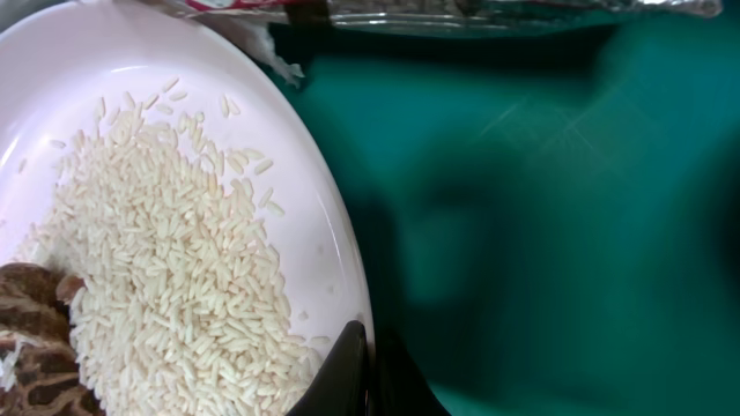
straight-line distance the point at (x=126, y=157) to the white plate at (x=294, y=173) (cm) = 6.5
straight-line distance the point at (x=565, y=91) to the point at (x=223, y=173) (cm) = 10.1
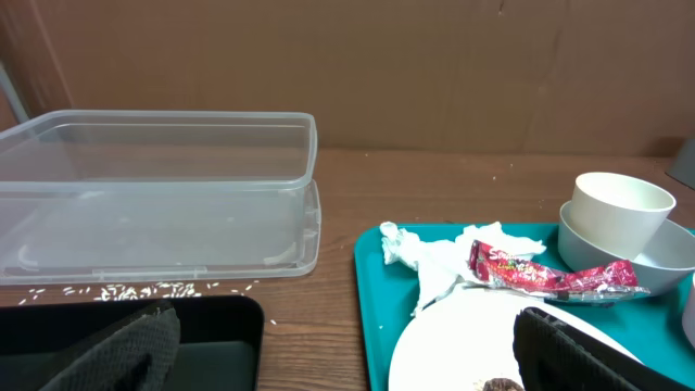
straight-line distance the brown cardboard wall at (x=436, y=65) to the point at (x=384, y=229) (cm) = 31.1
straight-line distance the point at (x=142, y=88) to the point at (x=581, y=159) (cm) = 76.7
